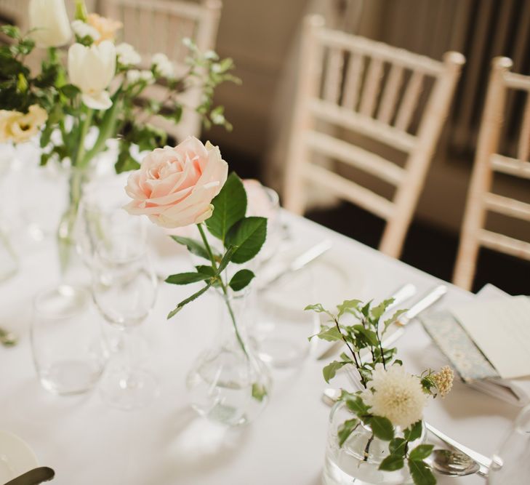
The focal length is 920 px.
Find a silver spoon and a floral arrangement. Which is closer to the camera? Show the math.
Silver spoon: at (437, 456), depth ≈ 92.3 cm
Floral arrangement: at (203, 206), depth ≈ 78.3 cm
Compare the depths: 78.3 < 92.3
Closer to the camera: floral arrangement
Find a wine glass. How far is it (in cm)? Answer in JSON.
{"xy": [124, 315], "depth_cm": 97.5}
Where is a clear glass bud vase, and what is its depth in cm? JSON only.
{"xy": [230, 370], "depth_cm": 95.6}
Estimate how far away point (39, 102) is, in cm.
102.1
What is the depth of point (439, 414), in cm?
98.5
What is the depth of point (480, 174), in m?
1.463
